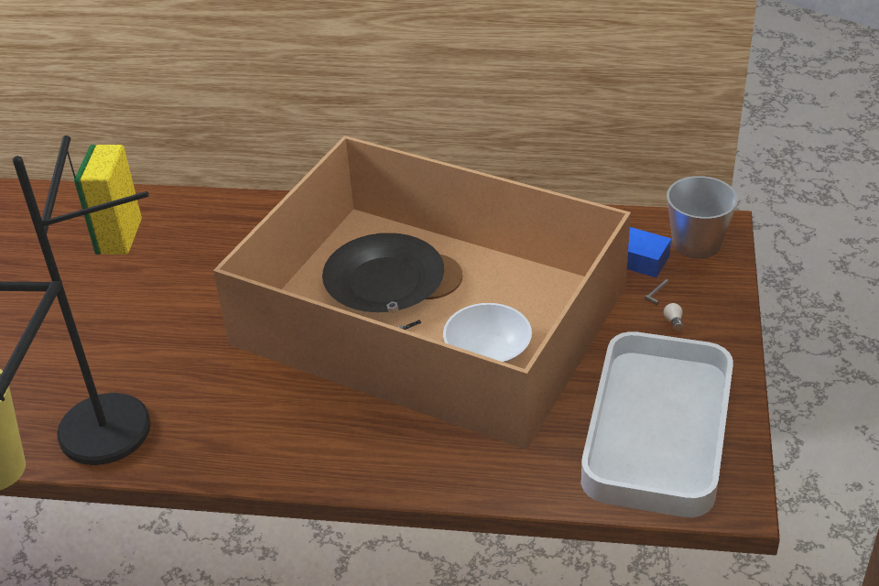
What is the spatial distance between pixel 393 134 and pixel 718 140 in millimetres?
531

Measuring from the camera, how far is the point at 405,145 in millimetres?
2126

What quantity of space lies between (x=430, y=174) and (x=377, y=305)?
191mm

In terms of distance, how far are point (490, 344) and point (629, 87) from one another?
25.77 inches

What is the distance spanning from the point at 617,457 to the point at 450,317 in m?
0.297

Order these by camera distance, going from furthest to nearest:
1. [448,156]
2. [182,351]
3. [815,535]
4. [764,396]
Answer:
[815,535], [448,156], [182,351], [764,396]

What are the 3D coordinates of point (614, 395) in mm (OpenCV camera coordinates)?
(201, 117, 1458)

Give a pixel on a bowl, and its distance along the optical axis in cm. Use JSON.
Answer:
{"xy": [489, 330], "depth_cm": 153.8}

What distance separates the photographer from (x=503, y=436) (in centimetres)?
141.0

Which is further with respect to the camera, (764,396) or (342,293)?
(342,293)

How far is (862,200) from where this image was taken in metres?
3.084

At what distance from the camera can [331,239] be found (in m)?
1.694

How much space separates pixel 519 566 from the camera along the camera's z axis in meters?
2.321

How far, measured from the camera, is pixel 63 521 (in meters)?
2.447

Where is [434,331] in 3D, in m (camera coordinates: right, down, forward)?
(-0.006, 0.048, 1.550)

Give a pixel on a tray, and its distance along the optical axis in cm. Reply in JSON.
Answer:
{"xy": [658, 425], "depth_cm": 142.0}

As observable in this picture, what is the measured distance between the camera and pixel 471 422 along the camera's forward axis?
1422 mm

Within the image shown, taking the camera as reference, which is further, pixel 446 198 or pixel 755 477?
pixel 446 198

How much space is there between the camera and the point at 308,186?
161.0cm
